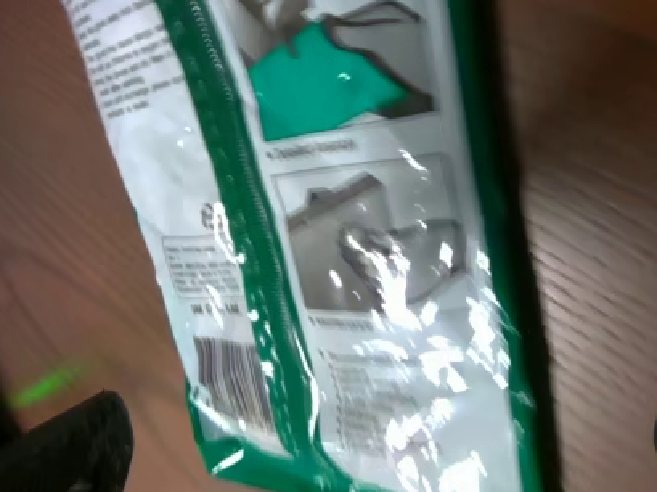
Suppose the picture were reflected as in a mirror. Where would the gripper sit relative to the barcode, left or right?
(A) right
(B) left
B
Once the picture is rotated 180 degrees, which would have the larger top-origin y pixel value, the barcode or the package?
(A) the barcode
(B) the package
B
